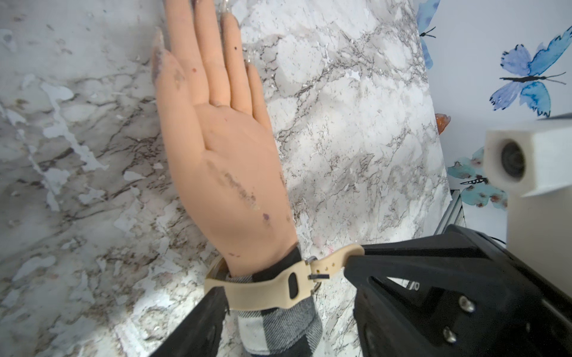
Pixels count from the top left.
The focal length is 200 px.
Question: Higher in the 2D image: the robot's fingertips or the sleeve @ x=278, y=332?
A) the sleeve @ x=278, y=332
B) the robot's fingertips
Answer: B

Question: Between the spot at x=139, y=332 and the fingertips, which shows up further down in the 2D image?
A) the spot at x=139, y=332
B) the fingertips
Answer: A

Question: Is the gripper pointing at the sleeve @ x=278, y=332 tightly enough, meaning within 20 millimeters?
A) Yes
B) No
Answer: B

